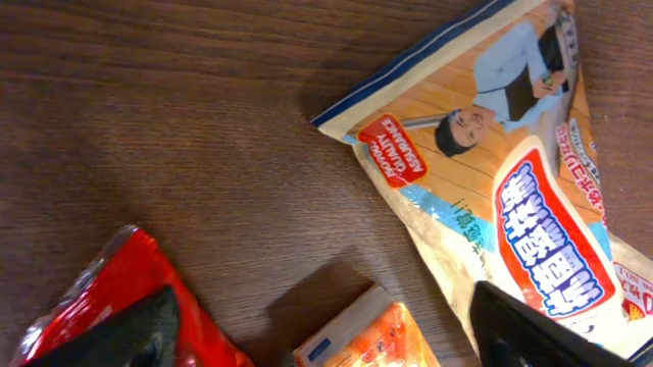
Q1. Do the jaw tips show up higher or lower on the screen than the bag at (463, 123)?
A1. Lower.

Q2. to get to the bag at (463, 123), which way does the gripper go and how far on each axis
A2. 2.2 inches right, 1.4 inches up and 2.3 inches forward.

